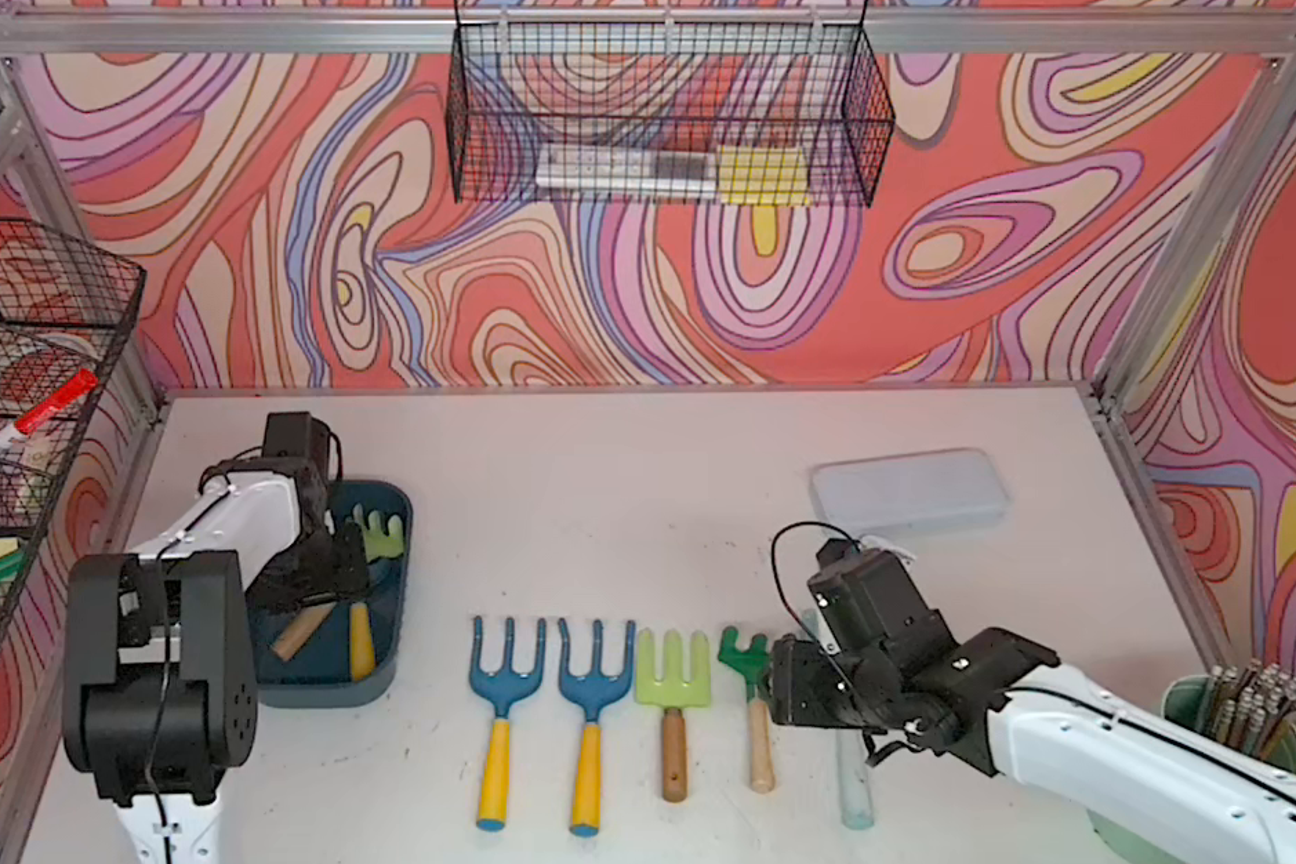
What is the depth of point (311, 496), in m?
0.811
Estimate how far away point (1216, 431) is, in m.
1.080
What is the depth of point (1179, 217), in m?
1.083
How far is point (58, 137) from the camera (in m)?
1.004
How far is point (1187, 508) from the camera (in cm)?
113.4
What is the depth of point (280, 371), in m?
1.244
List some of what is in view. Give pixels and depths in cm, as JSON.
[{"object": "blue fork yellow handle", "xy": [592, 689], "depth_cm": 97.4}, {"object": "translucent plastic lidded box", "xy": [899, 490], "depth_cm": 110.6}]
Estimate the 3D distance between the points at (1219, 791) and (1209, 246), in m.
0.801
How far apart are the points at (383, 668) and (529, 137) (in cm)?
54.7
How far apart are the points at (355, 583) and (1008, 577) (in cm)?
67.6
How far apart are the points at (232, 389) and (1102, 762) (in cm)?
105.5
